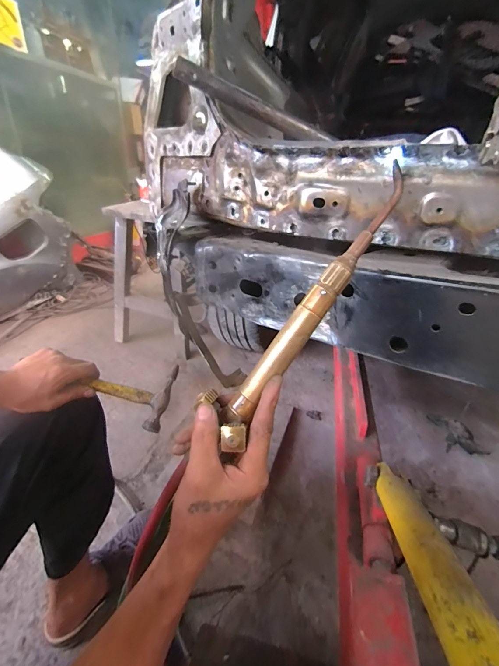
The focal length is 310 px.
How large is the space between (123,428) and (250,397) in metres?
0.872

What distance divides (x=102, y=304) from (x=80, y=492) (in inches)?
52.93

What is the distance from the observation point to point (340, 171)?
13.40 inches

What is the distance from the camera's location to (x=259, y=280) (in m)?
0.430

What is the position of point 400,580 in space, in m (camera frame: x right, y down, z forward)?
(0.252, 0.409, 0.536)

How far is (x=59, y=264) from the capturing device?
63.72 inches

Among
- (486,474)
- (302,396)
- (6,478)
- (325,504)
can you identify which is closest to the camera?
(6,478)

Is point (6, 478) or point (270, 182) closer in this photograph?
point (270, 182)

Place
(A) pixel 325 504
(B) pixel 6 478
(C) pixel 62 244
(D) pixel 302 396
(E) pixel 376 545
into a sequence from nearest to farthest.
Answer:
(B) pixel 6 478
(E) pixel 376 545
(A) pixel 325 504
(D) pixel 302 396
(C) pixel 62 244

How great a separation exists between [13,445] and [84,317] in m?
1.249

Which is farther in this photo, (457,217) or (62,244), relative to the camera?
(62,244)

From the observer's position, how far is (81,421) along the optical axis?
1.591 feet

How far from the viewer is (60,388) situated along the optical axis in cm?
46.5

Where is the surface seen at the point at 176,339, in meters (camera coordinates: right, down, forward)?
(-0.309, 0.022, 1.313)

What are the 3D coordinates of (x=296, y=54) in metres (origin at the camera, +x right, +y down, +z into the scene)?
(0.180, -1.062, 1.103)

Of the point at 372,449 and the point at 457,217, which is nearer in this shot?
the point at 457,217

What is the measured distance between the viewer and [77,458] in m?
0.497

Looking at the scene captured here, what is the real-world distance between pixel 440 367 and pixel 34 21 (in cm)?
264.0

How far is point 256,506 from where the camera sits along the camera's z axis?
81.8 centimetres

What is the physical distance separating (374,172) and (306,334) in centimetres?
19.8

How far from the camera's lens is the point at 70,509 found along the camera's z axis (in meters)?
0.524

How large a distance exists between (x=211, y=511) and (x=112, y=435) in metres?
0.867

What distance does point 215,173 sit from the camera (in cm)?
45.4
